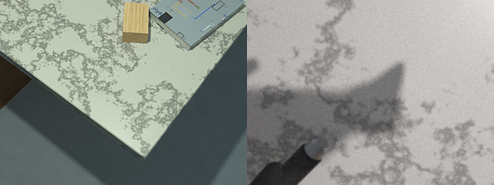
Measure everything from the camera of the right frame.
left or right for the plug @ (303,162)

Left.

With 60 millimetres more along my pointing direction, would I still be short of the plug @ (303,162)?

Yes.

